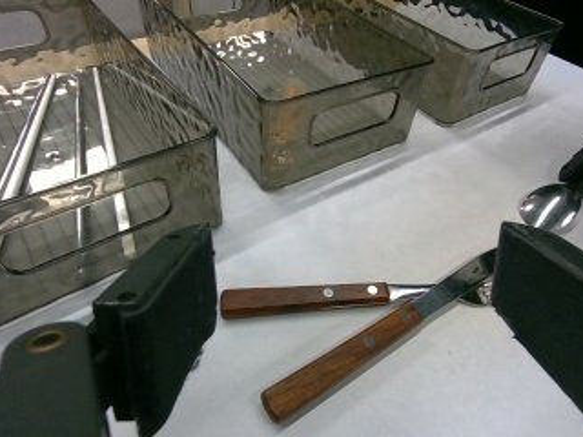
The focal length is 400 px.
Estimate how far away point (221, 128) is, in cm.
32.3
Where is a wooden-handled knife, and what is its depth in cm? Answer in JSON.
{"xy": [303, 297], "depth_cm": 22.7}
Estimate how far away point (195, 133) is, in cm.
24.5
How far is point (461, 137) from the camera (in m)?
0.38
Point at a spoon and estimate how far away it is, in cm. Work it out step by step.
Location: (549, 206)
Edge pixels: (526, 197), (576, 213)
Size in the image = √((576 − 526)² + (213 − 197)²) = 52 px
Physical size ≈ 3.9 cm
Distance from the camera = focal length × physical size / size in the image = 400 × 3.9 / 52 = 30.0 cm
